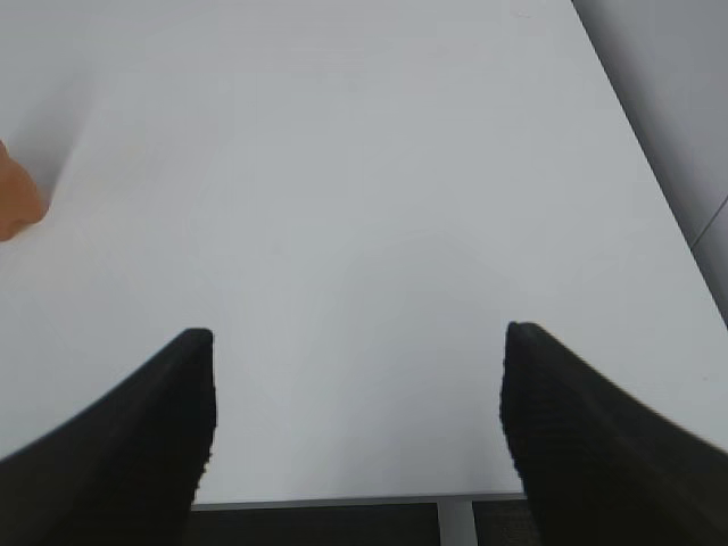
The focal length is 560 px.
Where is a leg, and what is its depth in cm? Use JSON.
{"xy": [455, 518], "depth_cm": 36.8}
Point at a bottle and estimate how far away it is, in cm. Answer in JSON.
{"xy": [17, 199], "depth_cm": 42.3}
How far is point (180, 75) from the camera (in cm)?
56.5
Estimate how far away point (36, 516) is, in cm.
6.0
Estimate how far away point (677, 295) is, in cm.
41.3
